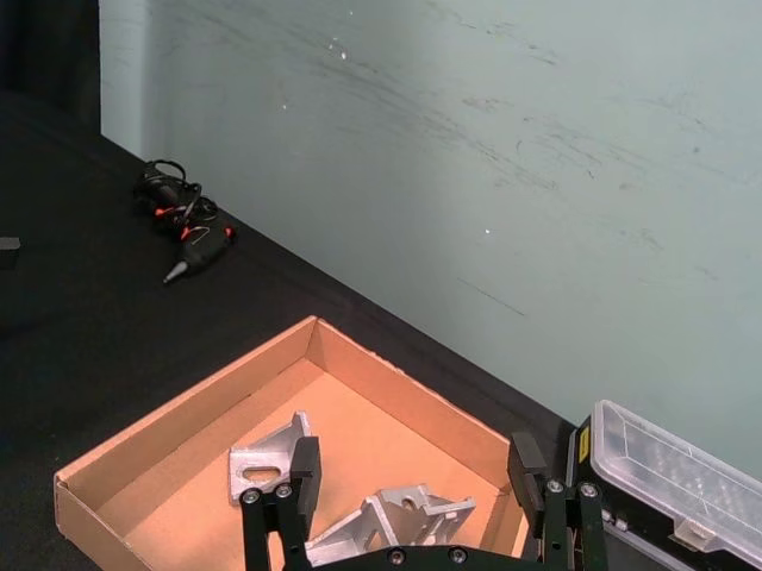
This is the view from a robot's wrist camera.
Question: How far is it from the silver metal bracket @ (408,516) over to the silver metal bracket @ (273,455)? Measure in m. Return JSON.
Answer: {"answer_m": 0.089}

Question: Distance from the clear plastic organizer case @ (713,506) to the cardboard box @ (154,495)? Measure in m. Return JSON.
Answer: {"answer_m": 0.371}

